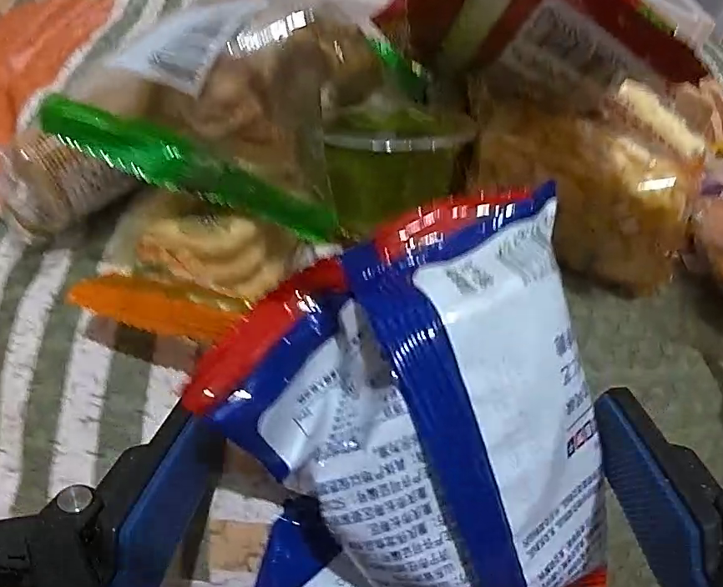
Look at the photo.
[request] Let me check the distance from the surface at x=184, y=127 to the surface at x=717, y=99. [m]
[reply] A straight line from the surface at x=184, y=127 to the surface at x=717, y=99 would be 0.369 m long.
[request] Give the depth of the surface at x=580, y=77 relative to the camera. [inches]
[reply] From where the picture was taken, the surface at x=580, y=77 is about 5.0 in away.
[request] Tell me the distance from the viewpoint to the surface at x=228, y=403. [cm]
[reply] From the viewpoint of this photo, the surface at x=228, y=403 is 8.4 cm away.
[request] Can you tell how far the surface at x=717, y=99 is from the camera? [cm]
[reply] The surface at x=717, y=99 is at a depth of 29.3 cm.
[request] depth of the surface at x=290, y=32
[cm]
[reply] The camera sees the surface at x=290, y=32 at a depth of 11.7 cm.
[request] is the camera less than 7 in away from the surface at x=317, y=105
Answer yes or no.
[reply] yes
